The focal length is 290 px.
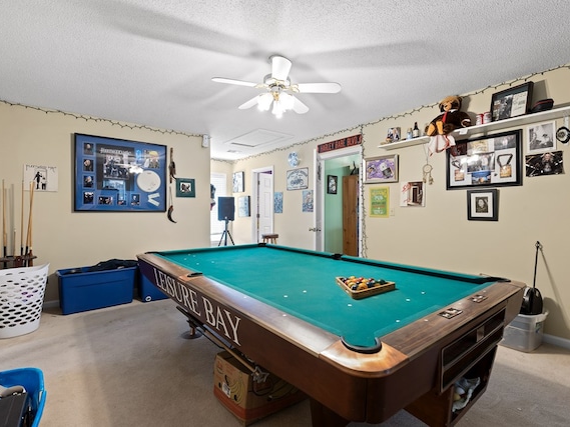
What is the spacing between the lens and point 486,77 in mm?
2335

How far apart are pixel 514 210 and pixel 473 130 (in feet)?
2.63

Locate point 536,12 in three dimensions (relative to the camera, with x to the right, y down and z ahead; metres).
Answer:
(1.42, -1.13, 1.55)

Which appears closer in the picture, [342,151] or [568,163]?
[568,163]

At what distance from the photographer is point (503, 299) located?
1.24m

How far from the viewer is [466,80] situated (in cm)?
240

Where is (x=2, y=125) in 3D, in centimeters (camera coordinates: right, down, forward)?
(-291, -91, 312)

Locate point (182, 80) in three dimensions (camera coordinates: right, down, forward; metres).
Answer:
(-0.86, -1.14, 2.50)

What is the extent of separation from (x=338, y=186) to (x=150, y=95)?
125 inches

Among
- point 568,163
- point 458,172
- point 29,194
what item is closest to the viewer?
point 568,163

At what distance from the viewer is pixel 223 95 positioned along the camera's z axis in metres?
2.80

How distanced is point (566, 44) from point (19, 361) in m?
4.41

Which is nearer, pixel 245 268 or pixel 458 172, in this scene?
pixel 245 268

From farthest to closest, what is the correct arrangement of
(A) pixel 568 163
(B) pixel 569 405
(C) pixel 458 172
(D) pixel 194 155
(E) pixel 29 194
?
(D) pixel 194 155 > (E) pixel 29 194 > (C) pixel 458 172 > (A) pixel 568 163 > (B) pixel 569 405

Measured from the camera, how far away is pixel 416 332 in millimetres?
894

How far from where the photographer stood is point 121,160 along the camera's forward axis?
147 inches

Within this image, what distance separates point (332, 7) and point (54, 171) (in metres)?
3.45

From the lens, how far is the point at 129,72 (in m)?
2.38

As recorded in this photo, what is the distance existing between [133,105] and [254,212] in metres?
3.17

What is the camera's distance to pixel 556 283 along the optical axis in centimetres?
220

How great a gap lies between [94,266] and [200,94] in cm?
235

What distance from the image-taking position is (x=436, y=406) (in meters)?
1.18

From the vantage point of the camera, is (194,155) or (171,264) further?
(194,155)
